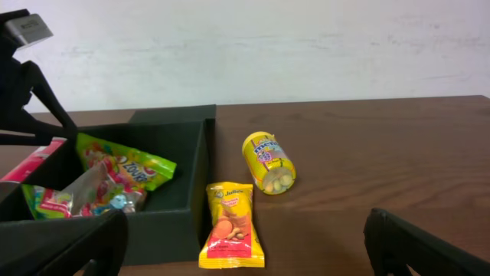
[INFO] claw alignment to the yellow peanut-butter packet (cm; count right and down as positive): [-1.1, 13.6]
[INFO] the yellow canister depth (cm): 31.2
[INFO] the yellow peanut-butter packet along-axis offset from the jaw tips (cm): 10.7
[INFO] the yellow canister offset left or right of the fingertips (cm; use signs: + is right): 3.5
